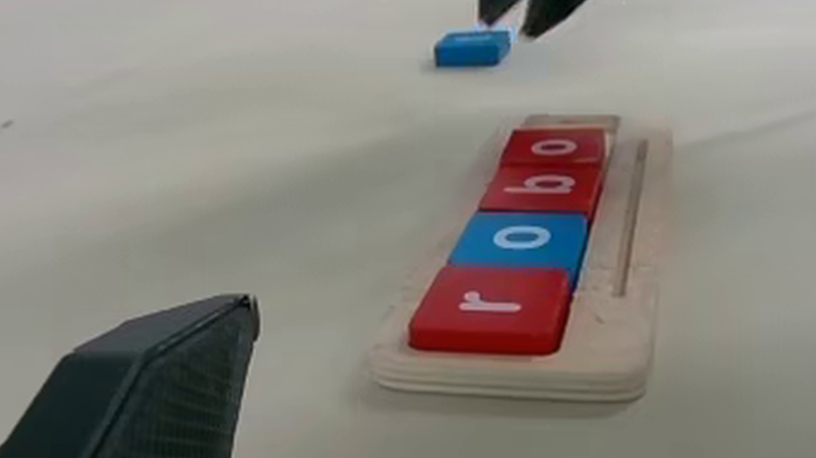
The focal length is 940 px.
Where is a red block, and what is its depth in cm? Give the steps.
Pixel: (476, 308)
Edges: (418, 311), (566, 311)
Apparent size = 566 - 418 = 148 px
Actual size ≈ 3.5 cm
Depth = focal length × actual size / apparent size = 940 × 3.5 / 148 = 22.2 cm
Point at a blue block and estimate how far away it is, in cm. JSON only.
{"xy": [497, 237], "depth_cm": 25.7}
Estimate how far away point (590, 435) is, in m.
0.20
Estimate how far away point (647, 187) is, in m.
0.29
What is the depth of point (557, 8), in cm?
34.6
